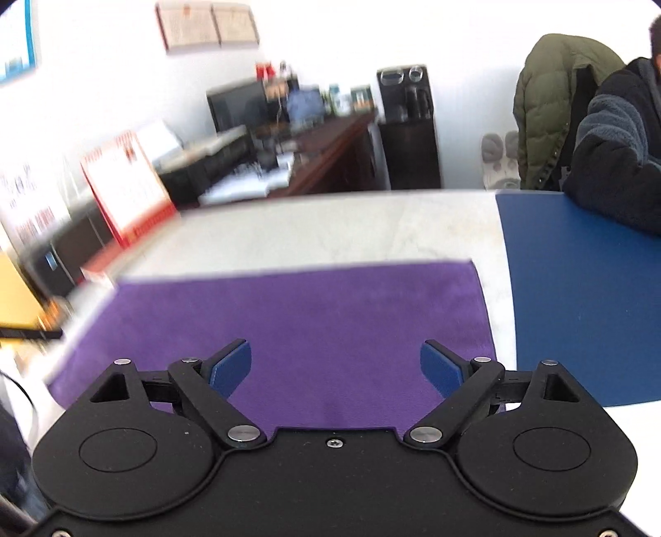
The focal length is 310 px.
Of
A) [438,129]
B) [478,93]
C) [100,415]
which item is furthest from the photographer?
[438,129]

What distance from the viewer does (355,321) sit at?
32.5cm

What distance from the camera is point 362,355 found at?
288 mm

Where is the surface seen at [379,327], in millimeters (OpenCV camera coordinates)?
(46, 55, 310)

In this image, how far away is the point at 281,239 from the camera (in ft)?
1.697

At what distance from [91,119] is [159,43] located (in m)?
0.577

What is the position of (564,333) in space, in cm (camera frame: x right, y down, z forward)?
(22.3, 5.9, 23.5)

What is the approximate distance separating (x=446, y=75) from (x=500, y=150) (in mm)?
551

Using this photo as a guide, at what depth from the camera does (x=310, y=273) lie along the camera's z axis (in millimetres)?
414

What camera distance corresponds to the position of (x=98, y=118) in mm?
836

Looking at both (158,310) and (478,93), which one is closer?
(158,310)

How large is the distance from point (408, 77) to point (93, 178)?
1.662 m

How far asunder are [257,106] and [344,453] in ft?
6.321

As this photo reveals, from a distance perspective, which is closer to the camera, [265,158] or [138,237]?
[138,237]

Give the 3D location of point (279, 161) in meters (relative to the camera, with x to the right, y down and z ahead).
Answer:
(-0.191, -0.388, 1.010)

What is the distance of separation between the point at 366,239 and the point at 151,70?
1.393 metres

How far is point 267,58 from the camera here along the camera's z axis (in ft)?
5.835

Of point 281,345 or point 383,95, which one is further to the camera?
point 383,95

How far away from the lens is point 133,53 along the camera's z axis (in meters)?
0.903

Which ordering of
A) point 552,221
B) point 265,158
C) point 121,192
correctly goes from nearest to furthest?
point 552,221
point 121,192
point 265,158

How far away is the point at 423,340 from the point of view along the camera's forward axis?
0.926 ft

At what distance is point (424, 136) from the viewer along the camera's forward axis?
1.521 metres

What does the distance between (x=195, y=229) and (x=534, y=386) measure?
28.39 inches
